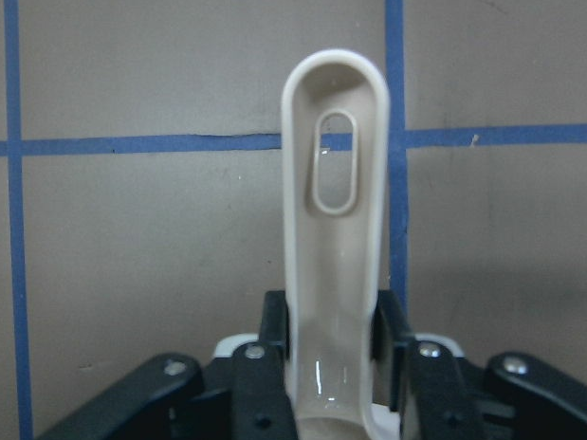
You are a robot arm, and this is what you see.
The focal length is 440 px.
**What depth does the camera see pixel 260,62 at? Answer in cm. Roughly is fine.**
25 cm

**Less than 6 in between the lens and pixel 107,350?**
no

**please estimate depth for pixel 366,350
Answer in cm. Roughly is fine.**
15 cm

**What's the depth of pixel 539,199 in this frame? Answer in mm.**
233 mm

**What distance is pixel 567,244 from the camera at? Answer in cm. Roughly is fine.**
23 cm

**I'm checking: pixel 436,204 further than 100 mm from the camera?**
yes

